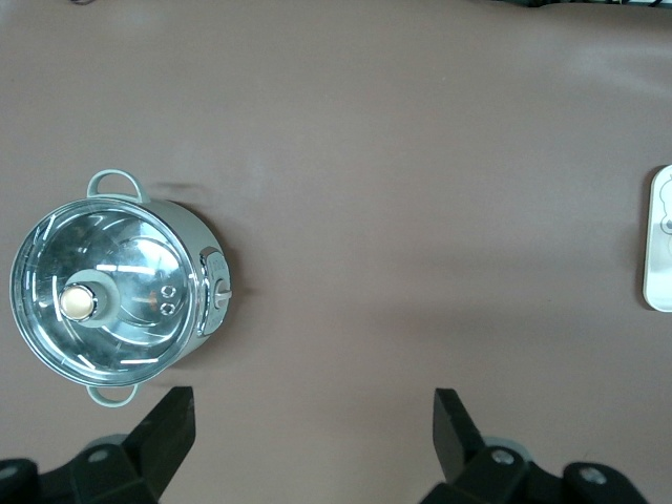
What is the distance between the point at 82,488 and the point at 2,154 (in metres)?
0.743

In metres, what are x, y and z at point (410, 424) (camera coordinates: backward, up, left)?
(-0.647, -0.268, -0.113)

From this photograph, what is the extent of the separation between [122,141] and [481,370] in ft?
2.174

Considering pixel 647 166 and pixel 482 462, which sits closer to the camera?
pixel 482 462

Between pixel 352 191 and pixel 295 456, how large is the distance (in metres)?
0.435

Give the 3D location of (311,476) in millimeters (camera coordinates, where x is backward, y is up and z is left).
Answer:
(-660, -358, 46)

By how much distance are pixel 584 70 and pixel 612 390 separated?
1.605 feet

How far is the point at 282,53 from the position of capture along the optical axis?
607mm

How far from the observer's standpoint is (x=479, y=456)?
11.1 centimetres

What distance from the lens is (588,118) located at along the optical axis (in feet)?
1.969

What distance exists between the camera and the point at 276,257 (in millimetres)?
633

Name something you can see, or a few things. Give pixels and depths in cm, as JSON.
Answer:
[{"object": "pot", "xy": [109, 292], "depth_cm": 47.6}]

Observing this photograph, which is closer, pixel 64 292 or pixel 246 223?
pixel 64 292

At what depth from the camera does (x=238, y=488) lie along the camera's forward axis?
0.666 m

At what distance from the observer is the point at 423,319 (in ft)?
2.076

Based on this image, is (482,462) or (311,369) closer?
(482,462)

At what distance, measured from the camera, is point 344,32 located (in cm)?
60.2

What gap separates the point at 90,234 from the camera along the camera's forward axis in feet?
1.821
